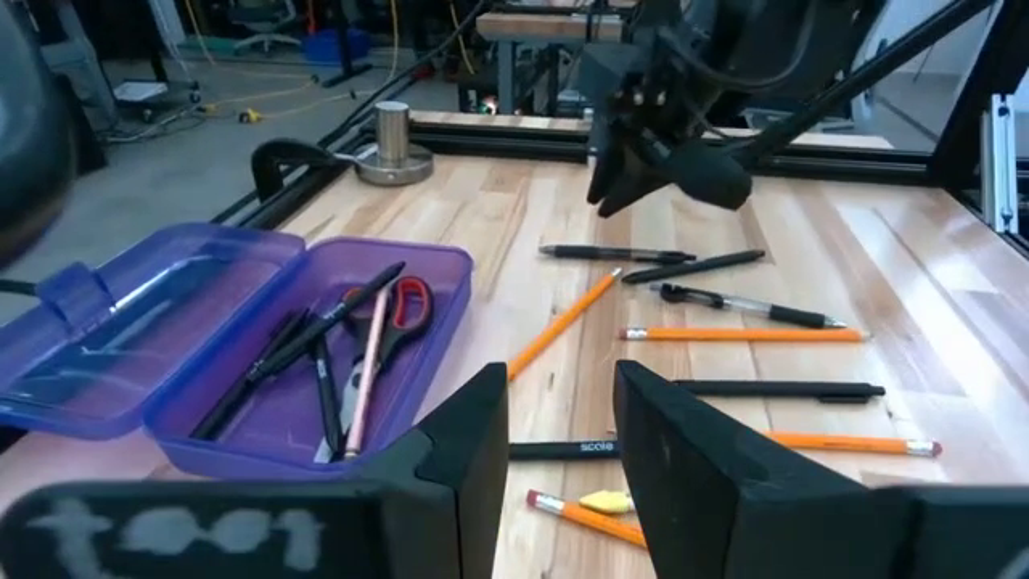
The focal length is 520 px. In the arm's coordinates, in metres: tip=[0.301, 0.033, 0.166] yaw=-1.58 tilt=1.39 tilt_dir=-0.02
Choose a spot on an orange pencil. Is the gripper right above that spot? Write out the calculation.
Orange pencil: pixel (566, 319)
Going straight down, the gripper lands: below the picture
Offset right in the picture ≈ 0.029 m
Offset up in the picture ≈ 0.253 m
Picture right, in the arm's axes = (cos(yaw), sin(yaw)) = (cos(-1.58), sin(-1.58)) = (-0.009, -1.000)
Picture up, in the arm's axes = (-sin(yaw), cos(yaw)) = (1.000, -0.009)
Move = offset right × picture right + offset up × picture up = 0.029 × (-0.009, -1.000) + 0.253 × (1.000, -0.009) = (0.253, -0.031) m
Target = tip + move = (0.301, 0.033) + (0.253, -0.031) = (0.554, 0.002) m
Distance to move = √(0.253² + (-0.031)²) = 0.255 m
Lined up (within 0.02 m)? 0.255 ≥ 0.02, so no
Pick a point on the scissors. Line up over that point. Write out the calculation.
Scissors: pixel (409, 311)
Going straight down, the gripper lands: below the picture
Offset right in the picture ≈ -0.094 m
Offset up in the picture ≈ 0.261 m
Picture right, in the arm's axes = (cos(yaw), sin(yaw)) = (cos(-1.58), sin(-1.58)) = (-0.009, -1.000)
Picture up, in the arm's axes = (-sin(yaw), cos(yaw)) = (1.000, -0.009)
Move = offset right × picture right + offset up × picture up = -0.094 × (-0.009, -1.000) + 0.261 × (1.000, -0.009) = (0.262, 0.092) m
Target = tip + move = (0.301, 0.033) + (0.262, 0.092) = (0.563, 0.125) m
Distance to move = √(0.262² + 0.092²) = 0.278 m
Lined up to begin with (within 0.02 m)? 0.278 ≥ 0.02, so no
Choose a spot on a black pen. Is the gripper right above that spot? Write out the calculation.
Black pen: pixel (581, 251)
Going straight down, the gripper lands: below the picture
Offset right in the picture ≈ 0.050 m
Offset up in the picture ≈ 0.352 m
Picture right, in the arm's axes = (cos(yaw), sin(yaw)) = (cos(-1.58), sin(-1.58)) = (-0.009, -1.000)
Picture up, in the arm's axes = (-sin(yaw), cos(yaw)) = (1.000, -0.009)
Move = offset right × picture right + offset up × picture up = 0.050 × (-0.009, -1.000) + 0.352 × (1.000, -0.009) = (0.352, -0.053) m
Target = tip + move = (0.301, 0.033) + (0.352, -0.053) = (0.653, -0.020) m
Distance to move = √(0.352² + (-0.053)²) = 0.356 m
Lined up (within 0.02 m)? 0.356 ≥ 0.02, so no
